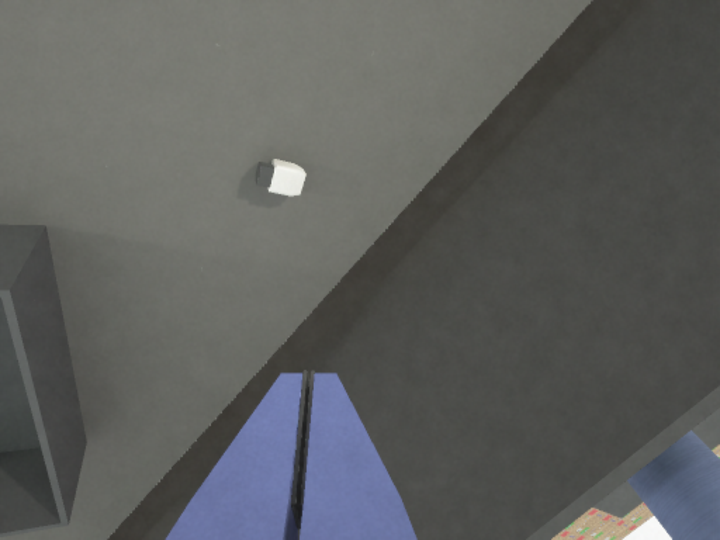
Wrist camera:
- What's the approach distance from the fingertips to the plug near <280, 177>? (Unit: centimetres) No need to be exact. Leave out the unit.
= 20
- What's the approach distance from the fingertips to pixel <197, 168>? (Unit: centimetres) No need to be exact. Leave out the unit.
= 20
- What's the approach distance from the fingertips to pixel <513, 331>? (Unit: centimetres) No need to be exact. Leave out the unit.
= 12
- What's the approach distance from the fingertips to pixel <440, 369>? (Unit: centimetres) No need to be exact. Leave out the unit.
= 12
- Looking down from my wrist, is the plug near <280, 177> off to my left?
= yep
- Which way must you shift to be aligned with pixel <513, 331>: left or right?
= right
